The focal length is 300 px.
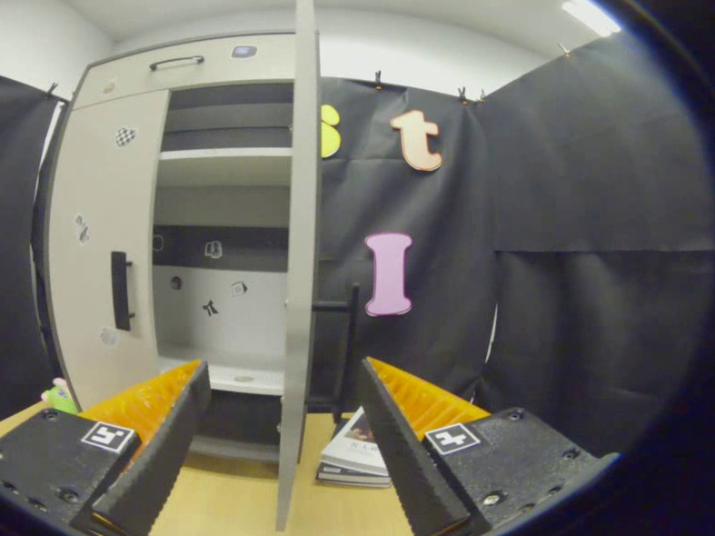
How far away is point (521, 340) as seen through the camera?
0.923 metres

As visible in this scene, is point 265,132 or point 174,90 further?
point 265,132

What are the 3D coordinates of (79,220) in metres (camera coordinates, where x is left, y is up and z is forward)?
(0.469, 0.090, 0.325)

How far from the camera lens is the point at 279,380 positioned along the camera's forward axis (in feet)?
1.719

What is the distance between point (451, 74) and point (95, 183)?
4.606ft

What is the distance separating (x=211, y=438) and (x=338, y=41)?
1.730 m

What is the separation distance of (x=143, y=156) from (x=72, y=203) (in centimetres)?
18.0

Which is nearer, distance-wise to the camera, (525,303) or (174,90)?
(174,90)

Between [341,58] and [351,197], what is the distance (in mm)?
723

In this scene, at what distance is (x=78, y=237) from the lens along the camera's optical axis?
328 mm

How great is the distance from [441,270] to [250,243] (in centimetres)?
66.5

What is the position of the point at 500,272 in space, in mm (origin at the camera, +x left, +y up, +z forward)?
(-555, -24, 1032)

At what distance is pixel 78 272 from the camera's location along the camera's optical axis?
1.100ft

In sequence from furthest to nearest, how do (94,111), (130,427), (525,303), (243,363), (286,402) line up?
(525,303) → (243,363) → (94,111) → (286,402) → (130,427)

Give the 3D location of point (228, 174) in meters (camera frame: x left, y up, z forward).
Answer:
(0.249, 0.212, 0.511)

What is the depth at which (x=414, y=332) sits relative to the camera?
102.4 cm

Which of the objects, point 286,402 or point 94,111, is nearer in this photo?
point 286,402

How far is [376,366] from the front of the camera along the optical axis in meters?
0.147

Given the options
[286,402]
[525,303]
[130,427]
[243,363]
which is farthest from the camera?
[525,303]

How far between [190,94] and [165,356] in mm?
658

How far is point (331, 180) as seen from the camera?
37.01 inches

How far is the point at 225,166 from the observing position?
0.440 metres

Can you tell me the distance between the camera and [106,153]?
0.325 metres
